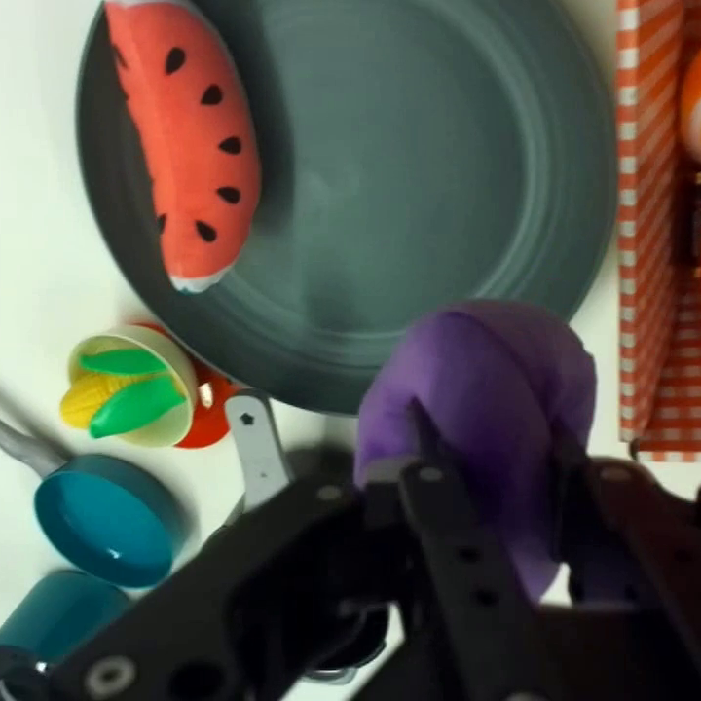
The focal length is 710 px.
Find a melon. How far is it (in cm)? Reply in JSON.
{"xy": [199, 147], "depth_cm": 31.0}
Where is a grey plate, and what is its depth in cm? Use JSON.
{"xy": [391, 176], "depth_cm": 34.8}
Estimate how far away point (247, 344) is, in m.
0.409
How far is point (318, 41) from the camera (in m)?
0.323
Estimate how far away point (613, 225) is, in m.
0.301
